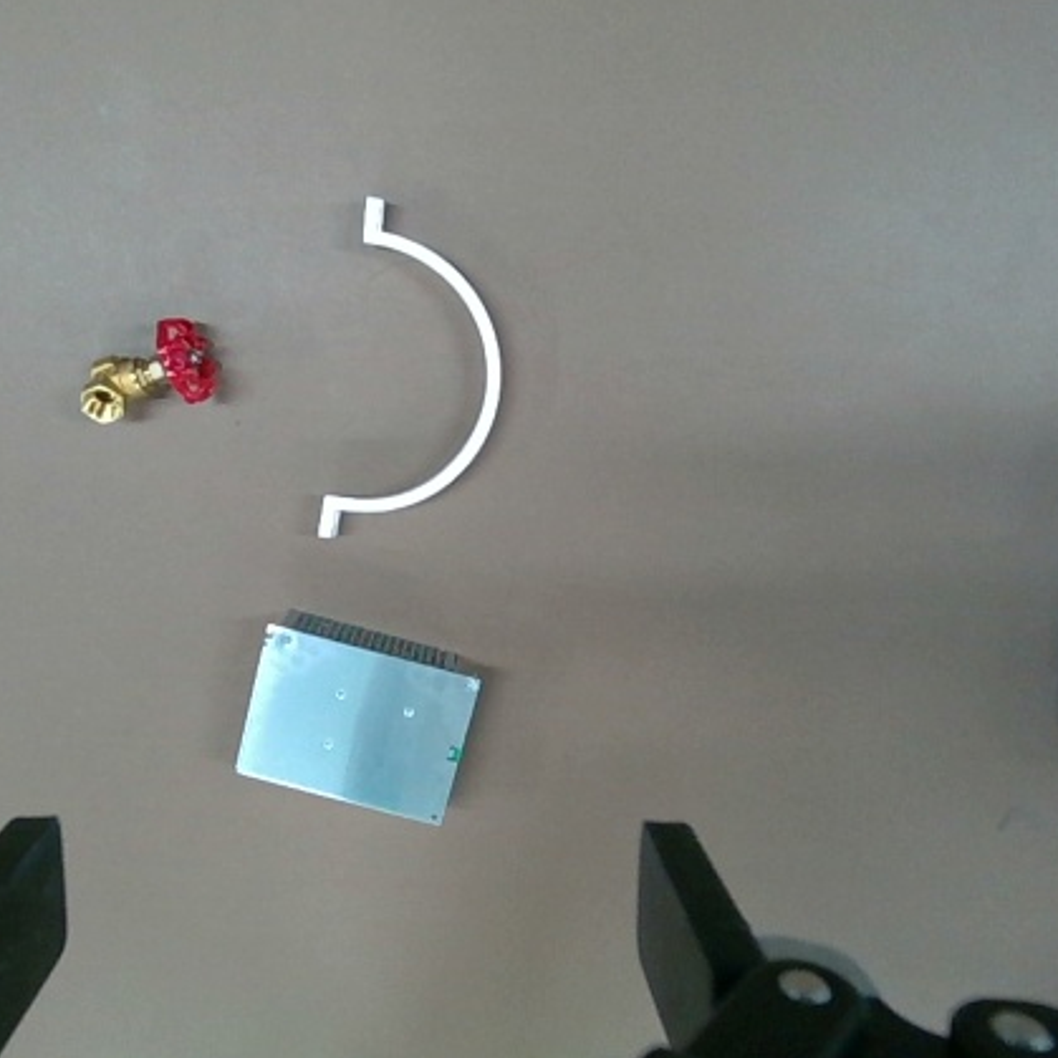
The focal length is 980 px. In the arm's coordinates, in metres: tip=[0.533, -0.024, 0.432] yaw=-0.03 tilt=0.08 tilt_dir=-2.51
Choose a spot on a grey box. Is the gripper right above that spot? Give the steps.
Grey box: pixel (357, 736)
Spot straight below the gripper: (439, 510)
Error right in the image ~ -0.050 m
Error up in the image ~ -0.132 m
Image right, in the arm's axes = (cos(yaw), sin(yaw)) = (cos(-0.03), sin(-0.03)) = (1.000, -0.030)
Image up, in the arm's axes = (-sin(yaw), cos(yaw)) = (0.030, 1.000)
Move = error right * image right + error up * image up = -0.050 * (1.000, -0.030) + (-0.132) * (0.030, 1.000) = (-0.054, -0.131) m
Target = tip + move = (0.533, -0.024) + (-0.054, -0.131) = (0.479, -0.155) m
Length of the move = sqrt((-0.054)**2 + (-0.131)**2) = 0.142 m
Lined up (within 0.02 m)? 0.142 >= 0.02, so no
